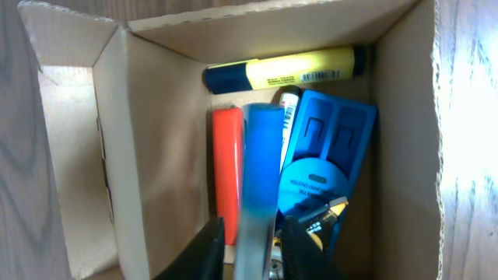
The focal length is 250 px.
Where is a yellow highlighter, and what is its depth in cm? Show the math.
Location: (338, 63)
Edge pixels: (204, 79), (366, 60)
Size in pixels = sqrt((366 - 204)**2 + (79 - 60)**2) = 163 px
Actual size ~ 11.7 cm
Distance = focal length * actual size / size in pixels = 250 * 11.7 / 163 = 17.9 cm
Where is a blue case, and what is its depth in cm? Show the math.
Location: (334, 120)
Edge pixels: (309, 210), (341, 99)
Size in pixels = sqrt((341 - 309)**2 + (210 - 99)**2) = 116 px
Actual size ~ 8.3 cm
Distance = focal length * actual size / size in pixels = 250 * 8.3 / 116 = 17.9 cm
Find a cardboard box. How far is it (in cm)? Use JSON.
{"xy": [148, 55], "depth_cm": 13.8}
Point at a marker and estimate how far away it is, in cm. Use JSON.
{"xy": [289, 98], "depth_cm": 18.6}
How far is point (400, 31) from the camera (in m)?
0.12
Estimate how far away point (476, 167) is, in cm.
18.3
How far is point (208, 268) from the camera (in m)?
0.07
